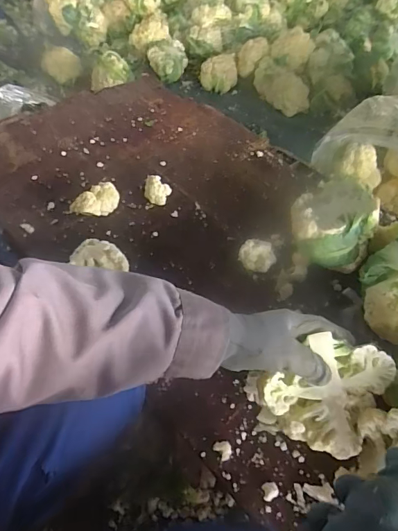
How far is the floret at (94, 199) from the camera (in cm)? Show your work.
Opposite edges: (70, 213), (113, 184)
Actual size ≈ 8.2 cm
Size in pixels = √((113 - 70)² + (213 - 184)²) = 52 px
Focal length ≈ 410 px
Distance = focal length × actual size / size in pixels = 410 × 8.2 / 52 = 64.7 cm
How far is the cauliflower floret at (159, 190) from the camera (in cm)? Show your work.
Opposite edges: (158, 175), (158, 206)
Actual size ≈ 5.1 cm
Size in pixels = 206 - 175 = 31 px
Distance = focal length × actual size / size in pixels = 410 × 5.1 / 31 = 67.5 cm
